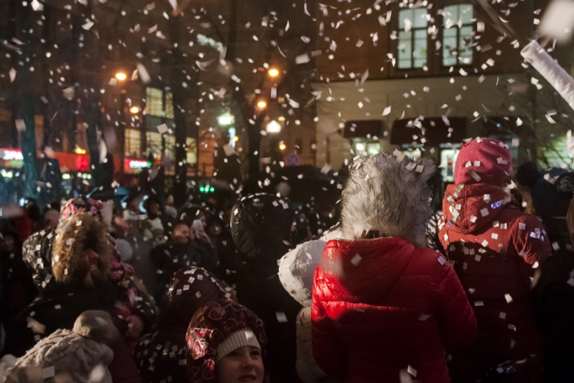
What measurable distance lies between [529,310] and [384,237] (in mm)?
1188

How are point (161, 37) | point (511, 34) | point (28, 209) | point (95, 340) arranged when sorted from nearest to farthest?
point (95, 340)
point (28, 209)
point (511, 34)
point (161, 37)

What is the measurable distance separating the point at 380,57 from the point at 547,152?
21.5 feet

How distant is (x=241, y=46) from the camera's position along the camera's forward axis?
2377 cm

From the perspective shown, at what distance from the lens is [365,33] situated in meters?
21.5

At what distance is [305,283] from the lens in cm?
314

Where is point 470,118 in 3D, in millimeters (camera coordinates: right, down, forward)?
(6195, -2471, 21030)

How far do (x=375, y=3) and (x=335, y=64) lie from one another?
257 centimetres

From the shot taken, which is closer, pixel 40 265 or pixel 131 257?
pixel 40 265

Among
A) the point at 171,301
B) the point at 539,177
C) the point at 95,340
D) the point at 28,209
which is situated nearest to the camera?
the point at 95,340

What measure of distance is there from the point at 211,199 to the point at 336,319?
427 inches

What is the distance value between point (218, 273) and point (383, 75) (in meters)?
16.7

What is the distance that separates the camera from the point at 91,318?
2484 millimetres

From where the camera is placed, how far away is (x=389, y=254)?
253 cm

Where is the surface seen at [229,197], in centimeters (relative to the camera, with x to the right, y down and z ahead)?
(-145, 16, 1544)

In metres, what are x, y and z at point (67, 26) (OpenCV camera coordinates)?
(-10.83, -8.11, 30.18)

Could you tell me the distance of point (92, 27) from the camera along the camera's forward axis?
22045mm

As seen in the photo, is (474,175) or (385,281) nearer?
(385,281)

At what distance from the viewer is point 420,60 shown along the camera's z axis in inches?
836

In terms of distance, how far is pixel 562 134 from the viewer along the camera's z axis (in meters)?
19.1

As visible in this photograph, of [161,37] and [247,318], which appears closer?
[247,318]

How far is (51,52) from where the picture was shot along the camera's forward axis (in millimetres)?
26630

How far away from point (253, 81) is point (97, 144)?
6.18 m
